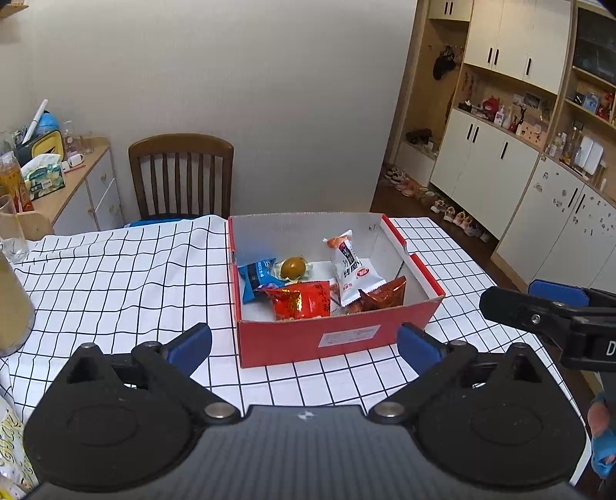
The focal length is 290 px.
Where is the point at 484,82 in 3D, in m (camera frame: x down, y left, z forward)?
(-1.627, -1.677, 1.932)

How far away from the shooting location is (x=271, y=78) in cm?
97.0

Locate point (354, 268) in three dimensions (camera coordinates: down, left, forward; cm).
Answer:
(1.7, -7.3, 42.2)

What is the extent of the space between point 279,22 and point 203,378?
45.52 inches

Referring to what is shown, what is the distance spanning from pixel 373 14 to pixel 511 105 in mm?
1768

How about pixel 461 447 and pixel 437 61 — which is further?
pixel 437 61

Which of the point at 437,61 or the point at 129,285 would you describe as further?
the point at 437,61

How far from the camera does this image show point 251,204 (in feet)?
4.308

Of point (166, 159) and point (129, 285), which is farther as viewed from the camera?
point (166, 159)

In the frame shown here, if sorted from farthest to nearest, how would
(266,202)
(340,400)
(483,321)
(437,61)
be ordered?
(437,61) > (266,202) > (483,321) > (340,400)

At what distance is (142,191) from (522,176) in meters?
2.351

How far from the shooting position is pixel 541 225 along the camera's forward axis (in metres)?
1.489

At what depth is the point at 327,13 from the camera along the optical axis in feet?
2.738

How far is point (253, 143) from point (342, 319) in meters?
1.009

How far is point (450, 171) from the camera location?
229.1 cm

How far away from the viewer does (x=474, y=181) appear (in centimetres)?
204.3

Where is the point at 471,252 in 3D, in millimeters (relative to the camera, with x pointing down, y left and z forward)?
(-38, -1331, 2032)

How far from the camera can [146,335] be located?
1.181 ft

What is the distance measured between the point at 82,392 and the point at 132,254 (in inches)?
19.99

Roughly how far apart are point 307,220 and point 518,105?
2.500 m

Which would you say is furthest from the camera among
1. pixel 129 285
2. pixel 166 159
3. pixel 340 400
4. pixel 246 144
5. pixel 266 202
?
pixel 266 202

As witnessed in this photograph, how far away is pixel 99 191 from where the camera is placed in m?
0.811

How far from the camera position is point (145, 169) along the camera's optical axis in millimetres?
1022
